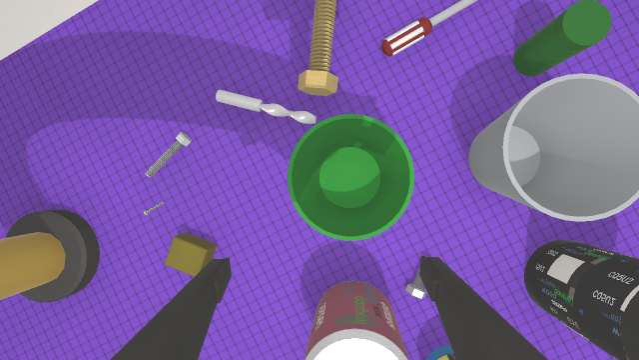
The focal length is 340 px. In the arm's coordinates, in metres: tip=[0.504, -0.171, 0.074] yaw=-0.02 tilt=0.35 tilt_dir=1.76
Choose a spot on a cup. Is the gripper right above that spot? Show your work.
Cup: at (350, 177)
Going straight down, the gripper lands at: (337, 219)
Error right in the image ≈ 0.011 m
Error up in the image ≈ 0.035 m
Image right, in the arm's axes = (cos(yaw), sin(yaw)) = (cos(-0.02), sin(-0.02)) = (1.000, -0.020)
Image up, in the arm's axes = (-sin(yaw), cos(yaw)) = (0.020, 1.000)
Move = error right × image right + error up × image up = 0.011 × (1.000, -0.020) + 0.035 × (0.020, 1.000) = (0.012, 0.035) m
Goal = tip + move = (0.504, -0.171) + (0.012, 0.035) = (0.516, -0.136) m
Distance to move = √(0.012² + 0.035²) = 0.037 m
Lined up (within 0.02 m)? 0.037 ≥ 0.02, so no
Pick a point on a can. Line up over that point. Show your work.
Can: at (354, 326)
Going straight down, the gripper lands at: (337, 219)
Error right in the image ≈ 0.012 m
Error up in the image ≈ -0.062 m
Image right, in the arm's axes = (cos(yaw), sin(yaw)) = (cos(-0.02), sin(-0.02)) = (1.000, -0.020)
Image up, in the arm's axes = (-sin(yaw), cos(yaw)) = (0.020, 1.000)
Move = error right × image right + error up × image up = 0.012 × (1.000, -0.020) + (-0.062) × (0.020, 1.000) = (0.011, -0.062) m
Goal = tip + move = (0.504, -0.171) + (0.011, -0.062) = (0.515, -0.233) m
Distance to move = √(0.011² + (-0.062)²) = 0.063 m
Lined up already (within 0.02 m)? 0.063 ≥ 0.02, so no
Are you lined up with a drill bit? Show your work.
Drill bit: at (261, 106)
Going straight down, the gripper lands at: (337, 219)
Error right in the image ≈ -0.073 m
Error up in the image ≈ 0.103 m
Image right, in the arm's axes = (cos(yaw), sin(yaw)) = (cos(-0.02), sin(-0.02)) = (1.000, -0.020)
Image up, in the arm's axes = (-sin(yaw), cos(yaw)) = (0.020, 1.000)
Move = error right × image right + error up × image up = -0.073 × (1.000, -0.020) + 0.103 × (0.020, 1.000) = (-0.071, 0.104) m
Goal = tip + move = (0.504, -0.171) + (-0.071, 0.104) = (0.433, -0.067) m
Distance to move = √((-0.071)² + 0.104²) = 0.126 m
Lined up (within 0.02 m)? 0.126 ≥ 0.02, so no
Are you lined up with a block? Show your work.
Block: at (190, 253)
Going straight down, the gripper lands at: (337, 219)
Error right in the image ≈ -0.136 m
Error up in the image ≈ -0.034 m
Image right, in the arm's axes = (cos(yaw), sin(yaw)) = (cos(-0.02), sin(-0.02)) = (1.000, -0.020)
Image up, in the arm's axes = (-sin(yaw), cos(yaw)) = (0.020, 1.000)
Move = error right × image right + error up × image up = -0.136 × (1.000, -0.020) + (-0.034) × (0.020, 1.000) = (-0.137, -0.031) m
Goal = tip + move = (0.504, -0.171) + (-0.137, -0.031) = (0.367, -0.202) m
Distance to move = √((-0.137)² + (-0.031)²) = 0.140 m
Lined up (within 0.02 m)? 0.140 ≥ 0.02, so no
